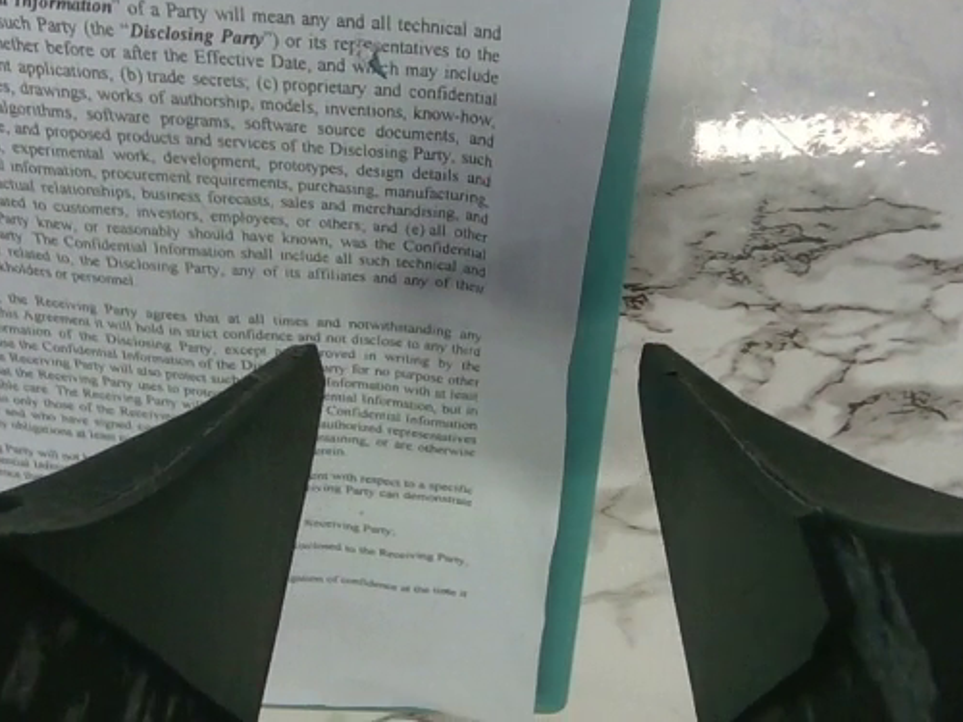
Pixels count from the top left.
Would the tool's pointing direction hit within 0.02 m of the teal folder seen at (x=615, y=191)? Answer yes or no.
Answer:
No.
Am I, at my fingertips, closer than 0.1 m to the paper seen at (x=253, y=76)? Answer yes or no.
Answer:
Yes.
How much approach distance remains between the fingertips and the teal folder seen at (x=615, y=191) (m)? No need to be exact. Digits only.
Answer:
0.04
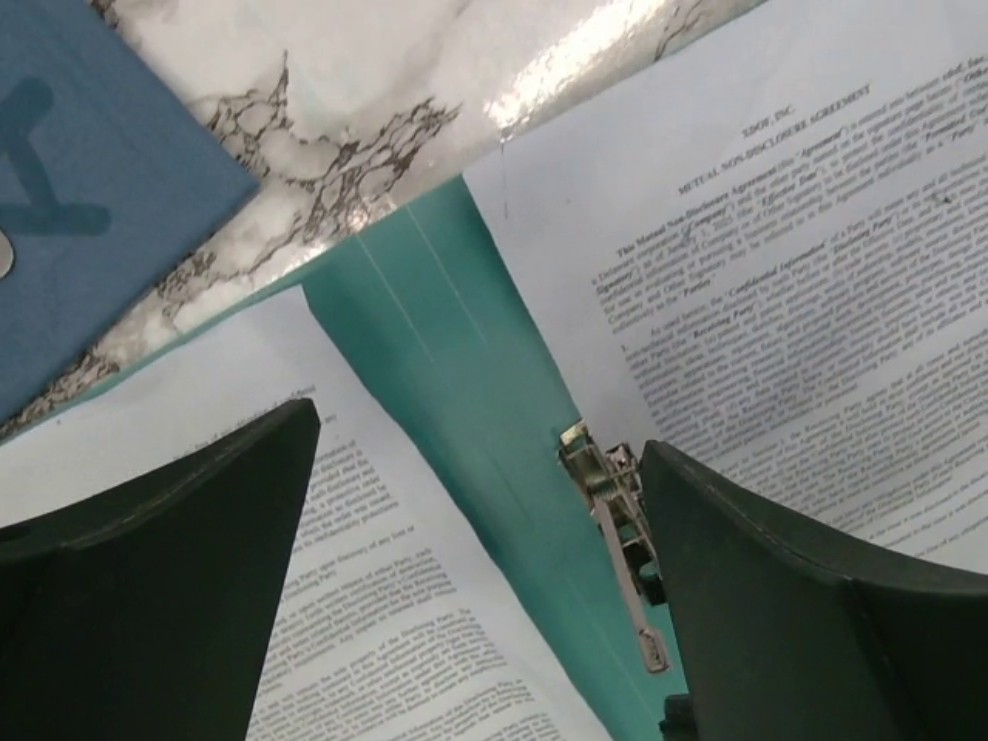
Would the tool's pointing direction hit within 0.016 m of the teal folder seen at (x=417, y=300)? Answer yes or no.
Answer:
No.
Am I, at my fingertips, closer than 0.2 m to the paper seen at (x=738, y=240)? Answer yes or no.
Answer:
Yes.
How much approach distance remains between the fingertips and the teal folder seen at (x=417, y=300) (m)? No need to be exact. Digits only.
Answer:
0.08
